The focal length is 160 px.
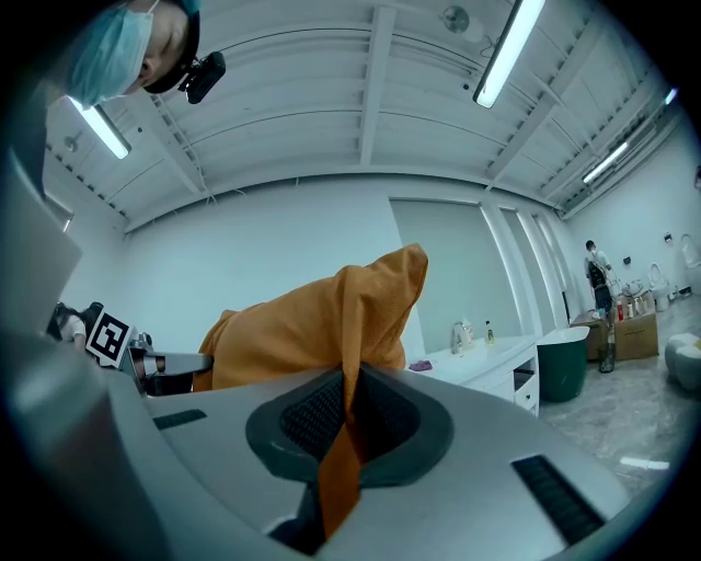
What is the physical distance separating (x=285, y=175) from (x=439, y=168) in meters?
1.817

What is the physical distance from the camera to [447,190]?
5.999ft

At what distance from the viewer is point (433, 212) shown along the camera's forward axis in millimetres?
1872

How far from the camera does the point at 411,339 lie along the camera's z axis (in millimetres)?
1244

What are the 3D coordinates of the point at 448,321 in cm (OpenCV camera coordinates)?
(93.1, 38.2, 144.5)

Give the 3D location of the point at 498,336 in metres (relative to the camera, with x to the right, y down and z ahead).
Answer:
(1.643, 0.615, 1.442)

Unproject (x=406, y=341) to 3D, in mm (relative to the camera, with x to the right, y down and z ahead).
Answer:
(435, 471, 1238)

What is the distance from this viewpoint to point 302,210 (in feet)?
5.048

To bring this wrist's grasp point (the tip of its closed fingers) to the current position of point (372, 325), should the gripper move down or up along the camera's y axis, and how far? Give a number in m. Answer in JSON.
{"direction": "up", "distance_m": 0.022}

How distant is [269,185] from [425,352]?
93.34 inches

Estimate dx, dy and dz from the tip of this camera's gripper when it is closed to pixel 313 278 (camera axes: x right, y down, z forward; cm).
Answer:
(-30.8, -7.9, 123.0)

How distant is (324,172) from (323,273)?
111.3 cm

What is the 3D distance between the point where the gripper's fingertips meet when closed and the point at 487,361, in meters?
1.142

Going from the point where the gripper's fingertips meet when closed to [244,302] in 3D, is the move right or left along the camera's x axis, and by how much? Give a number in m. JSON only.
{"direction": "left", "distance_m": 0.888}

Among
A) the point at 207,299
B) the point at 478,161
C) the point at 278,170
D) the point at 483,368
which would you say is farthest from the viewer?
the point at 478,161

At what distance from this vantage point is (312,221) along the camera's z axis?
150.3 cm

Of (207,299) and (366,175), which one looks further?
(366,175)

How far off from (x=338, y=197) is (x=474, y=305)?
184.0 cm

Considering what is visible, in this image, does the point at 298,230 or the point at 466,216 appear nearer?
the point at 298,230

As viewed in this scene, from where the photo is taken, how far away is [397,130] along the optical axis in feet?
4.359

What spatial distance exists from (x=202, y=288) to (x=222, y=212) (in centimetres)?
89.0

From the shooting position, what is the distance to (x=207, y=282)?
1258 mm

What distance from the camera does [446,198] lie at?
189.6 cm

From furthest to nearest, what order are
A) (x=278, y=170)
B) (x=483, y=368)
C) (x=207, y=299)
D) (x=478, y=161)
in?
(x=478, y=161) → (x=278, y=170) → (x=207, y=299) → (x=483, y=368)

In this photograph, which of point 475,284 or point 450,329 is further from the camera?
point 475,284

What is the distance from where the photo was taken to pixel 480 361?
0.856m

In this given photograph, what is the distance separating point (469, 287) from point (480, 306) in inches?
9.47
